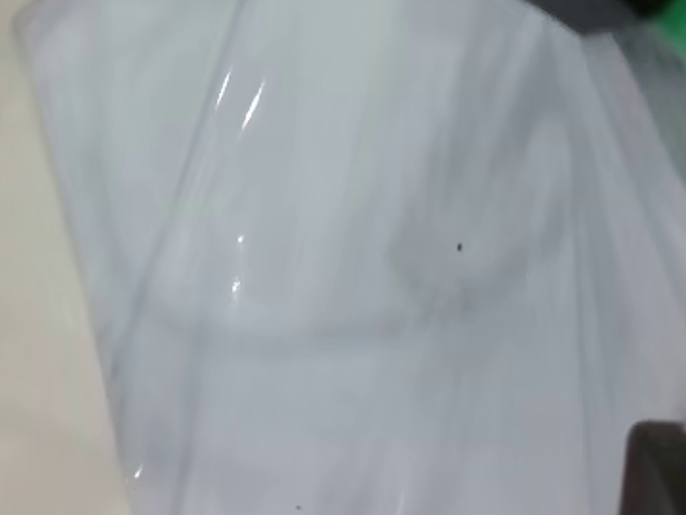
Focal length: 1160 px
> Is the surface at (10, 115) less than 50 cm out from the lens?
yes
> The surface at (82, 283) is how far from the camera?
Approximately 33.4 cm.
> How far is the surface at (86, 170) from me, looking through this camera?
Around 33.6 cm.
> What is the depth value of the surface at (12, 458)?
Roughly 33.5 cm.
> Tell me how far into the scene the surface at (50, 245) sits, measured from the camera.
That's 34.6 cm.
